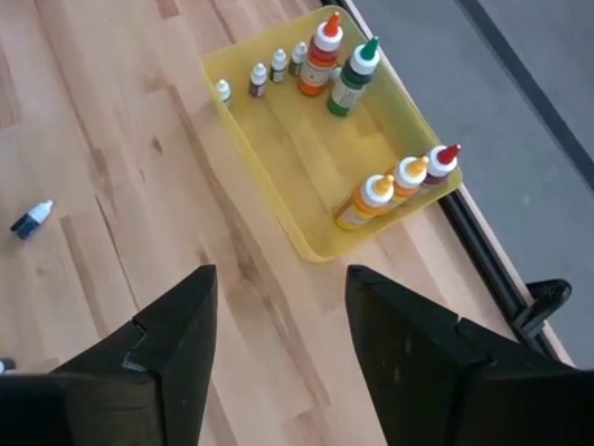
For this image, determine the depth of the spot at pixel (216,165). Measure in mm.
480
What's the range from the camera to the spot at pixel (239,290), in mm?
446
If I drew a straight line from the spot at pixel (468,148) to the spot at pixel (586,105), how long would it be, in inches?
22.1
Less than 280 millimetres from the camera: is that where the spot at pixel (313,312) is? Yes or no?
No
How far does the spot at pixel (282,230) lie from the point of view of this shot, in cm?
47.3
